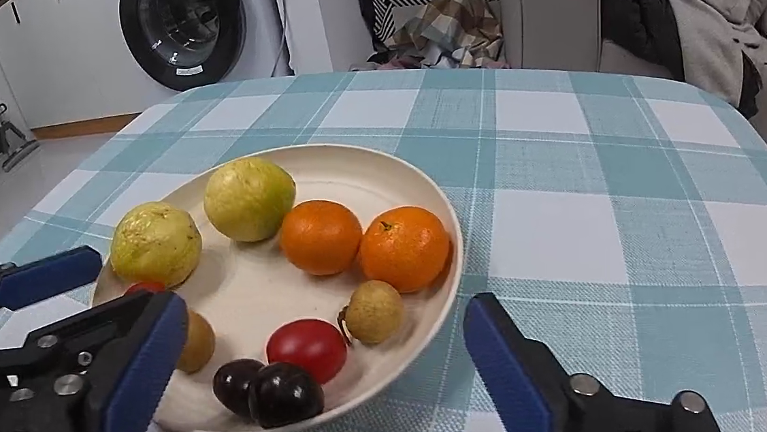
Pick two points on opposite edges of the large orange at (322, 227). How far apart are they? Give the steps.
Physical span: about 3.6 cm
Opposite edges: (308, 272), (331, 201)
Span in pixels = sqrt((331 - 308)^2 + (272 - 201)^2) = 75 px
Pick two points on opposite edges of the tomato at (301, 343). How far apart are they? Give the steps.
Physical span: about 3.0 cm
Opposite edges: (273, 333), (345, 361)
Span in pixels = sqrt((345 - 273)^2 + (361 - 333)^2) = 77 px
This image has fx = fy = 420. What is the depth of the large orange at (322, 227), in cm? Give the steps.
Depth = focal length * physical span / span in pixels = 420 * 3.6 / 75 = 20.2 cm
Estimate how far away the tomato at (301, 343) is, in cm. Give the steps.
Depth = focal length * physical span / span in pixels = 420 * 3.0 / 77 = 16.4 cm
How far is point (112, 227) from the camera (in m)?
0.299
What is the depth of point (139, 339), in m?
0.087
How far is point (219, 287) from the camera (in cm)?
22.0
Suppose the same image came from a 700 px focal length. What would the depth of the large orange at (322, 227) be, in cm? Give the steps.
Depth = focal length * physical span / span in pixels = 700 * 3.6 / 75 = 33.6 cm
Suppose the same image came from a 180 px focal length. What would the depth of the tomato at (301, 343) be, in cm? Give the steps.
Depth = focal length * physical span / span in pixels = 180 * 3.0 / 77 = 7.0 cm
